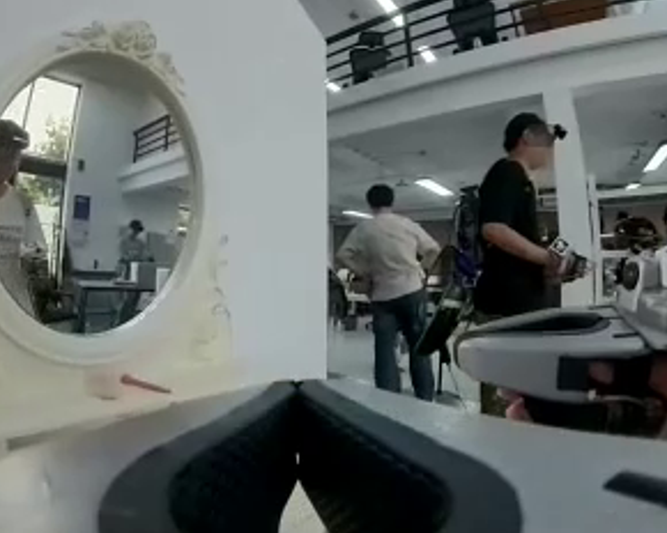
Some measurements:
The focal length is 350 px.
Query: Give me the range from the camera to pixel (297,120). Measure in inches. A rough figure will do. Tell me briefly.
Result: About 44 inches.
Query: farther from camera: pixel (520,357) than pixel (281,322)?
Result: No.
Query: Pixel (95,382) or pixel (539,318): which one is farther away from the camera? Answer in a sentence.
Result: The farther one is pixel (95,382).
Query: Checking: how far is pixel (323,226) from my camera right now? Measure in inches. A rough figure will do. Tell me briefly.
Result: Somewhere near 50 inches.
